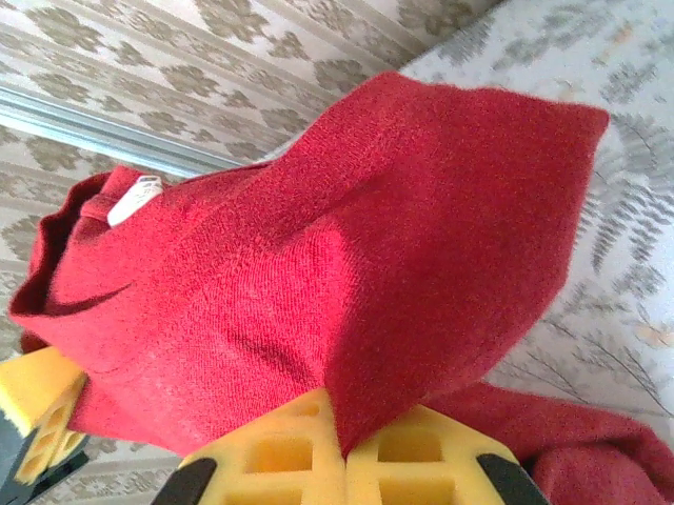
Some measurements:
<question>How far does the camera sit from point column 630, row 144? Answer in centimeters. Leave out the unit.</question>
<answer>23</answer>
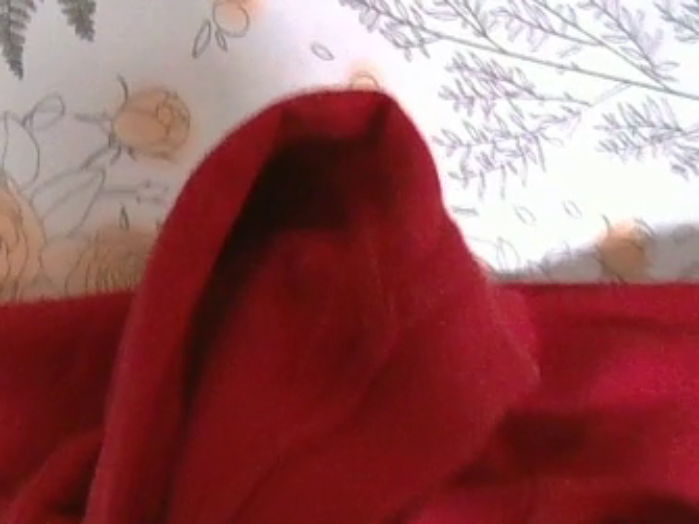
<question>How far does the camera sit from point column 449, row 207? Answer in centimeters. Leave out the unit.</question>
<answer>23</answer>
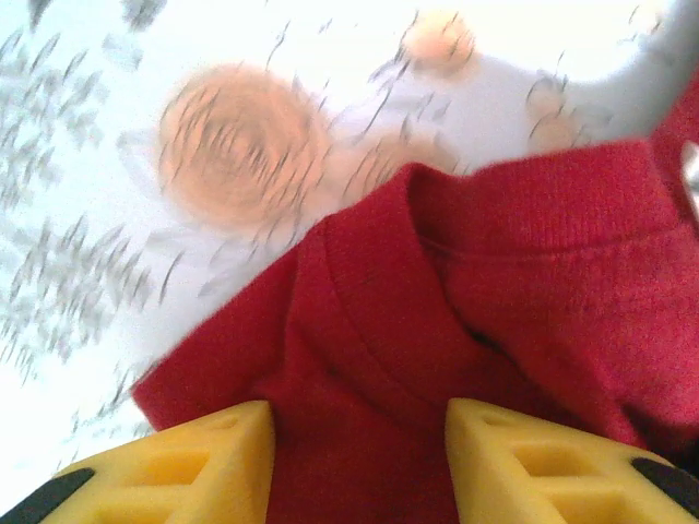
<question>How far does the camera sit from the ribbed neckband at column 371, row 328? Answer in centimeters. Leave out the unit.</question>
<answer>9</answer>
